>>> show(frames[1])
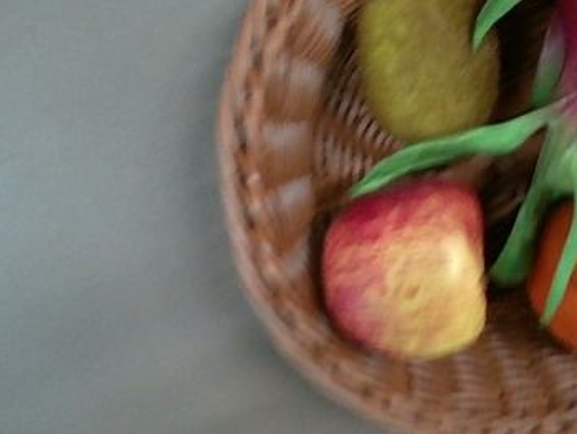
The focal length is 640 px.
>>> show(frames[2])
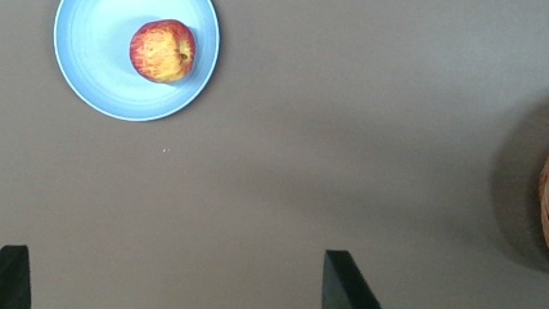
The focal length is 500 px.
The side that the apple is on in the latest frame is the left.
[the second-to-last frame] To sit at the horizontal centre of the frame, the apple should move left.
